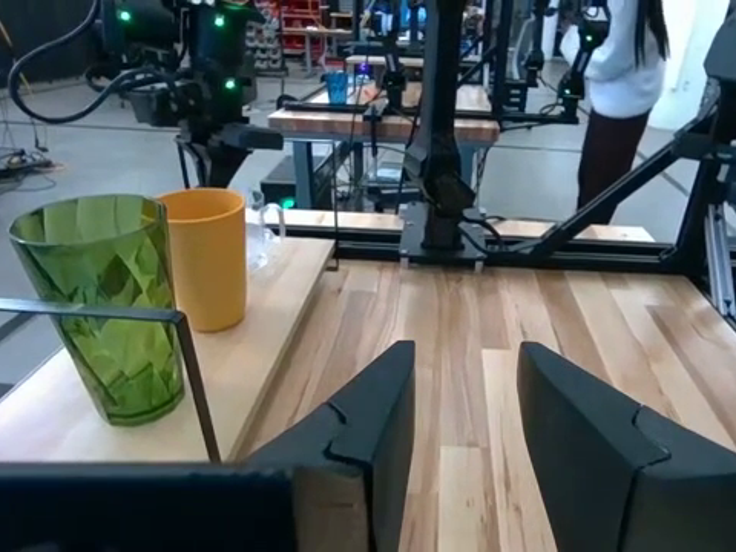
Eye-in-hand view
In the camera's view, should the gripper head left or right to get from the green tumbler to the orange cup? Answer in JSON.
Answer: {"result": "right"}
From the camera's perspective, if the gripper moves sideways to knock the orange cup aside, is the gripper side closest to the orange cup its right or left? Answer in JSON.
Answer: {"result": "left"}
Seen from the wrist camera, if a straight sideways move brings the gripper against the green tumbler, which side of the green tumbler, left or right, gets touched? Answer in JSON.
Answer: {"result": "right"}
